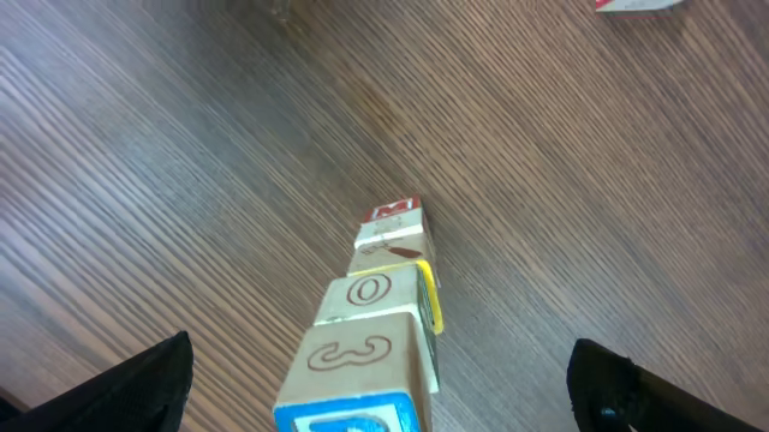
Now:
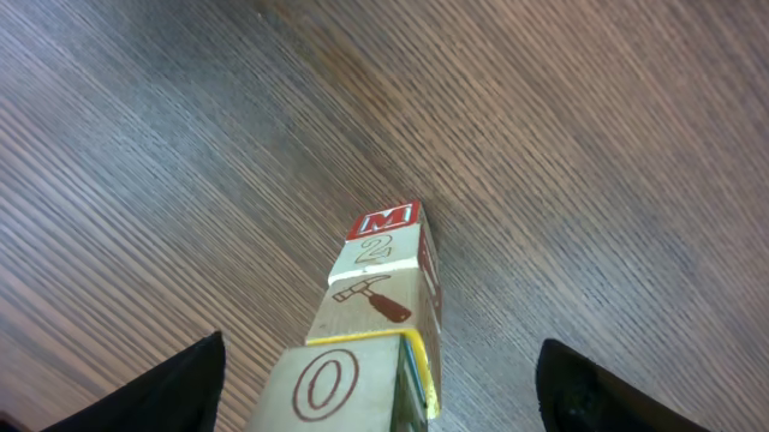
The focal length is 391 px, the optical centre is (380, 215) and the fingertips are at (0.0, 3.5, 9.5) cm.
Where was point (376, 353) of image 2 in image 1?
[401, 272]
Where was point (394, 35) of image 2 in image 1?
[398, 67]
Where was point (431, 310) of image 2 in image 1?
[433, 264]
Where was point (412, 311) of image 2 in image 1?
[422, 252]
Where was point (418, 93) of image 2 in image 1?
[417, 111]
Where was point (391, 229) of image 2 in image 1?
[398, 213]
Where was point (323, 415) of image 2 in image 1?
[370, 301]
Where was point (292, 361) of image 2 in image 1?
[342, 283]
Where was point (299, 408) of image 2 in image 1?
[353, 300]
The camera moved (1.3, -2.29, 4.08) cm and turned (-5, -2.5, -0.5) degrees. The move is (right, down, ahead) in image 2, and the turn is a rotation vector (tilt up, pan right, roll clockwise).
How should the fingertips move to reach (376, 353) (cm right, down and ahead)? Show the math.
Same point in image 1: (401, 272)
Lens distortion: small
Corrected for the turn = (401, 272) rotated by (5, 2.5, 0.5) degrees = (418, 238)
Shift in y = 238 - 353 = -115 px
Pixels from centre = 238 - 215 = 23 px
Depth = (focal length * move down - pixels from centre * move ahead) / shift = (391 * (-2.29) - 23 * 4.08) / (-115) = (-895.39 - 93.84) / (-115) = -989.23 / (-115) = 8.6 cm
Right of the camera = (x - centre x) * depth / focal length = (376 - 380) * 8.6 / 391 = -0.1 cm
Down from the camera = (y - centre y) * depth / focal length = (353 - 215) * 8.6 / 391 = 3.0 cm
From the fingertips = (right, down, depth) - fingertips = (-0.1, 3.0, 8.6) - (0.0, 3.5, 9.5) = (-0.1, -0.5, -0.9) cm
Between the fingers? yes
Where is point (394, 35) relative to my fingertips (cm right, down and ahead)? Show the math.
Same point in image 1: (398, 67)
Lens distortion: small
Corrected for the turn = (398, 67) rotated by (5, 2.5, 0.5) degrees = (418, 26)
Shift in x = 418 - 394 = 24 px
Pixels from centre = 418 - 380 = 38 px
Depth = (focal length * move right - pixels from centre * move ahead) / shift = (391 * 1.3 - 38 * 4.08) / 24 = (508.3 - 155.04) / 24 = 353.26 / 24 = 14.7 cm
Right of the camera = (x - centre x) * depth / focal length = (394 - 380) * 14.7 / 391 = 0.5 cm
Down from the camera = (y - centre y) * depth / focal length = (35 - 215) * 14.7 / 391 = -6.8 cm
From the fingertips = (right, down, depth) - fingertips = (0.5, -6.8, 14.7) - (0.0, 3.5, 9.5) = (0.5, -10.3, 5.2) cm
Between the fingers? no
